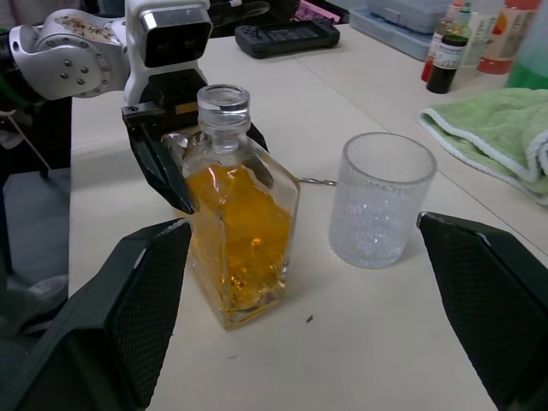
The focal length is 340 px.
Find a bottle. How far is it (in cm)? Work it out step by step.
Location: (244, 196)
Opposite edges: (194, 208), (297, 201)
Span in pixels = sqrt((297 - 194)^2 + (208 - 201)^2) = 103 px
Actual span ≈ 5.9 cm
Depth = focal length * actual span / span in pixels = 340 * 5.9 / 103 = 19.5 cm
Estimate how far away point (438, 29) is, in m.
0.530
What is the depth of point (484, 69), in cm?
60.3
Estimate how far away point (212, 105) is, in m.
0.168
